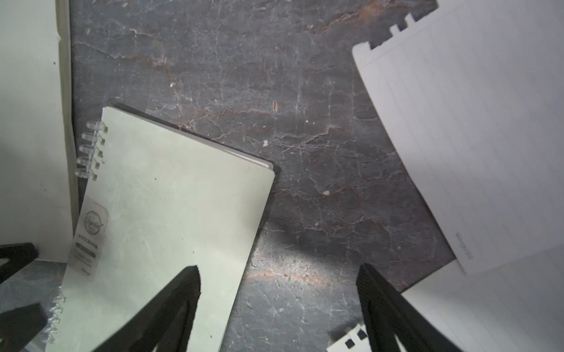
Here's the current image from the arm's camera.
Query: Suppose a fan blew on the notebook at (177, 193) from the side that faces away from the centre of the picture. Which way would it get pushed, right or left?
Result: right
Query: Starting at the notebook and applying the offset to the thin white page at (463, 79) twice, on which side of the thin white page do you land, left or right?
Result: right
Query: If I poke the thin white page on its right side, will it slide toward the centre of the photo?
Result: yes
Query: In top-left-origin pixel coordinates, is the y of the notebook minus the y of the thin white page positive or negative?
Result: positive
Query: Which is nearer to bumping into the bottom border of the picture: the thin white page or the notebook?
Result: the notebook
